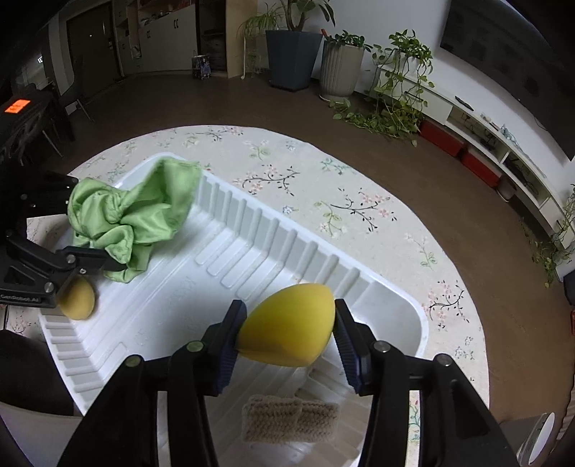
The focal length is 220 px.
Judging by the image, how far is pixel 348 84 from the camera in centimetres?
117.6

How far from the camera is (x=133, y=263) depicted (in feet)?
0.42

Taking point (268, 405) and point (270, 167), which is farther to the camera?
point (270, 167)

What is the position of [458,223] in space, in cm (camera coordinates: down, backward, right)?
(-12.9, -83.3, 82.7)

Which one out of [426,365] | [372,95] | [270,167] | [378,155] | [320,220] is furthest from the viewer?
[372,95]

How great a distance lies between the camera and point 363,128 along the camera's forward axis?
1163mm

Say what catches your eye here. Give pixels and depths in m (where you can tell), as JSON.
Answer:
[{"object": "white ribbed tray", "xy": [252, 252], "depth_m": 0.161}, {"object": "tan gourd-shaped sponge", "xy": [77, 302]}, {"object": "yellow egg-shaped sponge", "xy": [288, 323], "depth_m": 0.089}, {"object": "crumpled green cloth", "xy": [129, 216], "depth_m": 0.112}, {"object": "black container", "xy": [29, 370]}]

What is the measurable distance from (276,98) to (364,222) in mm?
1576

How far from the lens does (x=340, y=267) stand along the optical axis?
0.437 ft

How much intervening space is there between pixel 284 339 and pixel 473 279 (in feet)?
3.26

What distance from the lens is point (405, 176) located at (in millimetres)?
953

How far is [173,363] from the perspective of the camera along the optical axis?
65 millimetres

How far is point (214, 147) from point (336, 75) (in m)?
1.44

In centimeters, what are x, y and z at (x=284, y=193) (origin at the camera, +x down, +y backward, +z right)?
(-5.1, -19.4, -0.3)

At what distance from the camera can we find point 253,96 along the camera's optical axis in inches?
52.74

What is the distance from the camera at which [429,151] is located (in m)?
1.13

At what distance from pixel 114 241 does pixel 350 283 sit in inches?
6.15

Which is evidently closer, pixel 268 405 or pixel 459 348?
pixel 268 405
